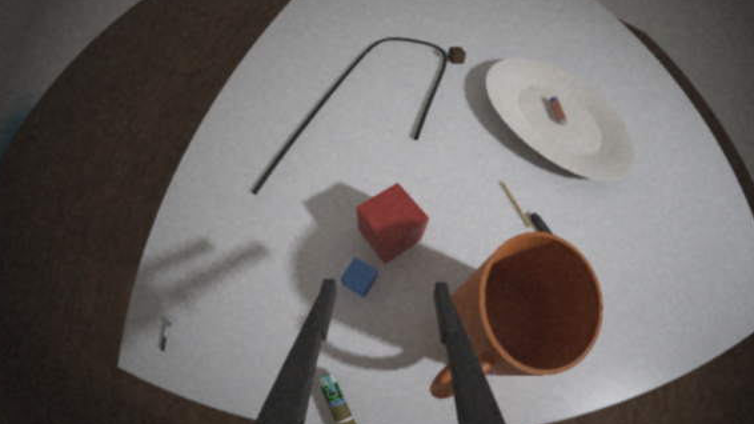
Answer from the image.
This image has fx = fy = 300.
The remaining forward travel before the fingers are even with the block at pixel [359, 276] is 2.6 inches.
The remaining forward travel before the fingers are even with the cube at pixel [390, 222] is 3.4 inches.
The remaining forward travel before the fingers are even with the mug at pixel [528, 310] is 2.3 inches.
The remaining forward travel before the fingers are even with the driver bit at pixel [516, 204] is 5.9 inches.
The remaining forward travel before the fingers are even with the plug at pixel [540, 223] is 5.1 inches.
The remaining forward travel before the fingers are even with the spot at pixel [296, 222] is 4.8 inches.
